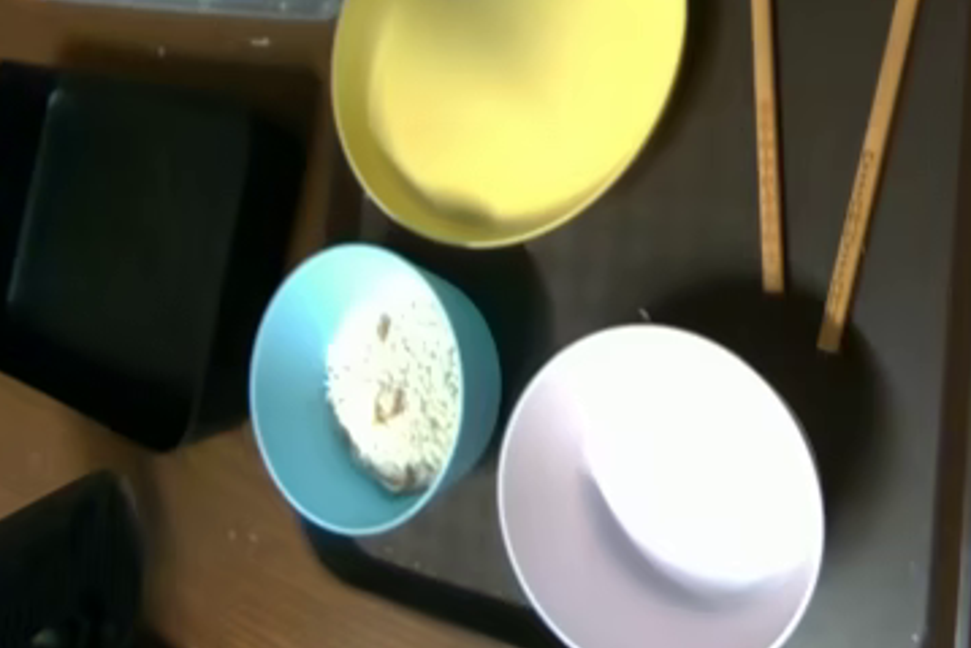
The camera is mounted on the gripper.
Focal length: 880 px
**Question:** whats the distance to the black tray at (655, 256) from the gripper fingers
**Answer:** 262 mm.

**Question:** What's the approach-axis offset to the rice from the fingertips?
**Answer:** 259 mm.

**Question:** What's the along-axis gap between the gripper tips and the light blue bowl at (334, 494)?
**Answer:** 233 mm.

**Question:** Looking at the gripper, is the light blue bowl off to its left or its right?
**Answer:** Left.

**Question:** Is the rice found on the right side of the jaws from the camera's view? Yes or no?
**Answer:** No.

